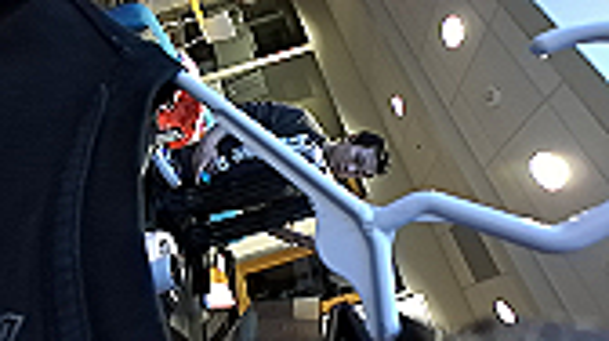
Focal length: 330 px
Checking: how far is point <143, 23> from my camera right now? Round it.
Approx. 62 inches.

